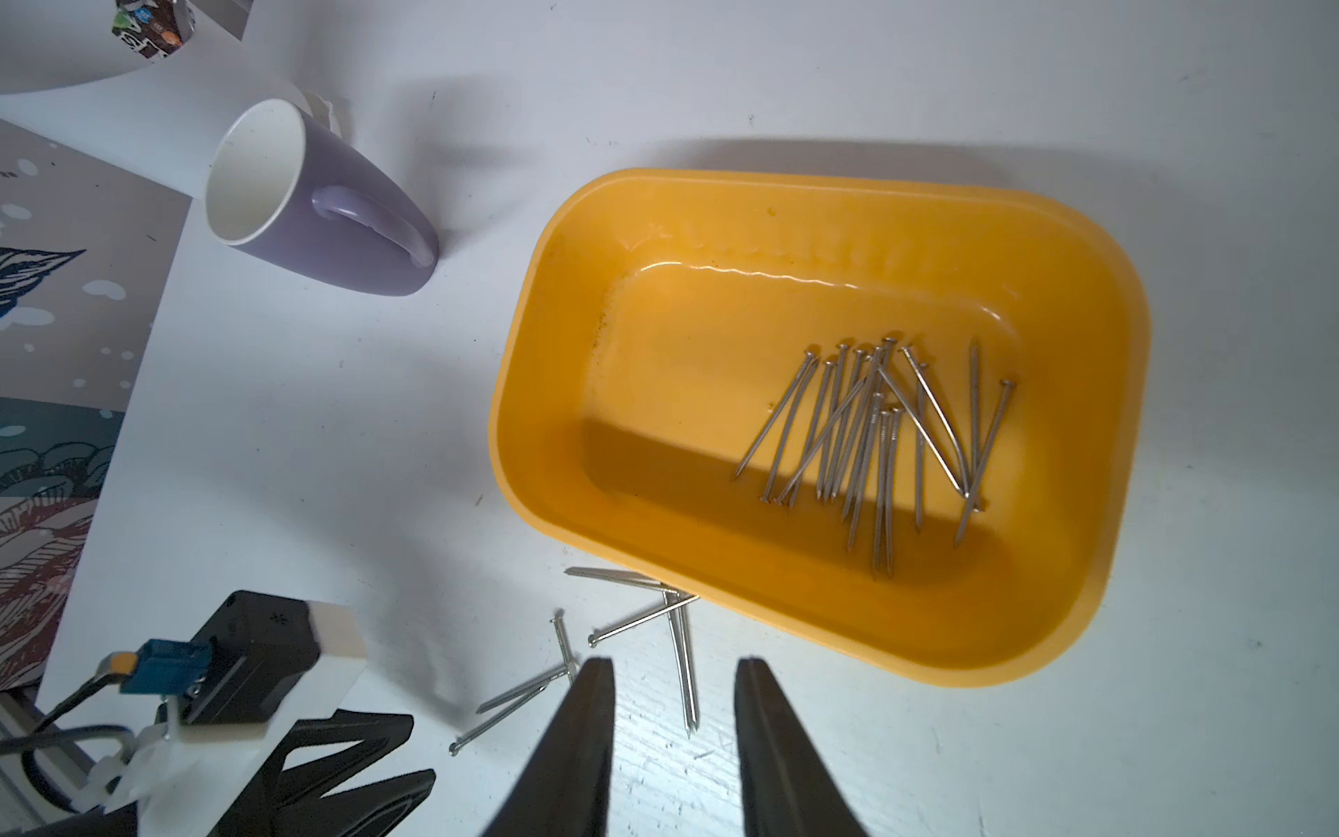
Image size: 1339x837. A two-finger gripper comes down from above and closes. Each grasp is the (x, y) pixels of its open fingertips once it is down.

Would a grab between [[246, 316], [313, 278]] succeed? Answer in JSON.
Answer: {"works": false, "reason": "finger_hits_object"}

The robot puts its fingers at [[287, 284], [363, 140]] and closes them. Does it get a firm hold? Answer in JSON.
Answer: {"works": true}

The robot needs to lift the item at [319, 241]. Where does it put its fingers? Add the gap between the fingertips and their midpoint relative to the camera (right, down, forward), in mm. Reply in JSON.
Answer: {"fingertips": [[300, 283], [344, 130]], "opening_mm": 90, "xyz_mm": [-205, -114, 276]}

